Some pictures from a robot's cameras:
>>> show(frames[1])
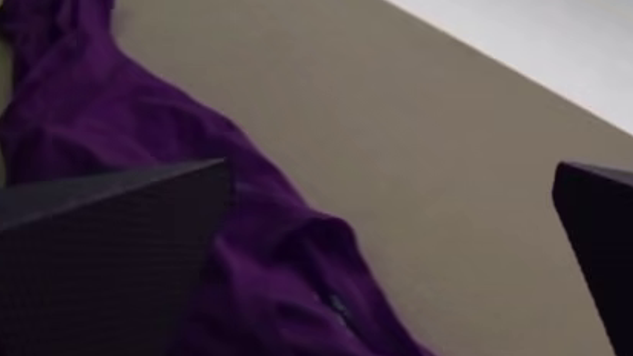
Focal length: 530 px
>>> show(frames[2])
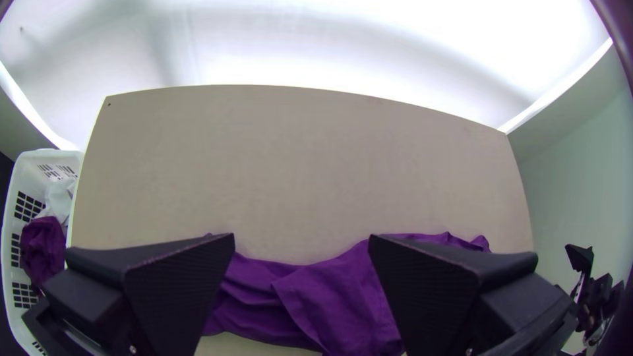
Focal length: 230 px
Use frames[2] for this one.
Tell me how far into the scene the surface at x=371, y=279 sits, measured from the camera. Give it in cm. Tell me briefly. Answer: Estimated at 29.8 centimeters.
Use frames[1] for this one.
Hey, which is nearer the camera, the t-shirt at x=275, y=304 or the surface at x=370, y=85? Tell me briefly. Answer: The t-shirt at x=275, y=304 is in front.
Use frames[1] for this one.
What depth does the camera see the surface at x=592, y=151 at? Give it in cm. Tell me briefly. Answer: The depth is 45.9 centimeters.
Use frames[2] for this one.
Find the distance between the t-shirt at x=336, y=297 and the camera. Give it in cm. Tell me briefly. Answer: Roughly 26.4 centimeters.
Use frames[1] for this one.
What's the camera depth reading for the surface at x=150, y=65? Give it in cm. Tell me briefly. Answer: Depth: 50.4 centimeters.
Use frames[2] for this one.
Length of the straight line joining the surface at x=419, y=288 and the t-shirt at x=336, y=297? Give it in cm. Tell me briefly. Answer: Somewhere around 22.8 centimeters.
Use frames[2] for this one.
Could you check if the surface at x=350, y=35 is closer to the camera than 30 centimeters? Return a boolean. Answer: False
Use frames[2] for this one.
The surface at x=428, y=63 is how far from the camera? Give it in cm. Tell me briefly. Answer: Roughly 44.2 centimeters.
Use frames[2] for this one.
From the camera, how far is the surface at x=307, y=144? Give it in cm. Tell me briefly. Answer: 38.1 centimeters, roughly.
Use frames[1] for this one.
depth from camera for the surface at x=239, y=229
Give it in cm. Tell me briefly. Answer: Approximately 34.9 centimeters.
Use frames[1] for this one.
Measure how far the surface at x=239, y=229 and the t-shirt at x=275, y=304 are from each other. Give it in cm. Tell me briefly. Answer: It's about 6.7 centimeters.
